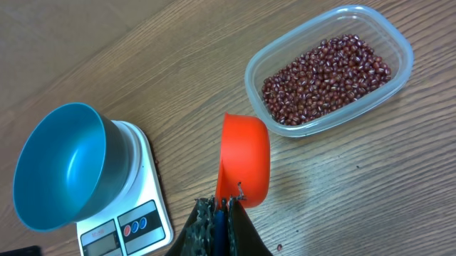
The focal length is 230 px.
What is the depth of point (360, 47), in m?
0.264
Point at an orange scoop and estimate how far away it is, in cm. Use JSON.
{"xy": [244, 152], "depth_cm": 12.4}
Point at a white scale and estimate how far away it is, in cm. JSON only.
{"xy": [127, 230], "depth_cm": 32.8}
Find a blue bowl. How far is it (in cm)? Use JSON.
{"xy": [72, 173], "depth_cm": 36.7}
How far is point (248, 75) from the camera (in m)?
0.270
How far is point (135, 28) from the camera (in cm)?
49.3
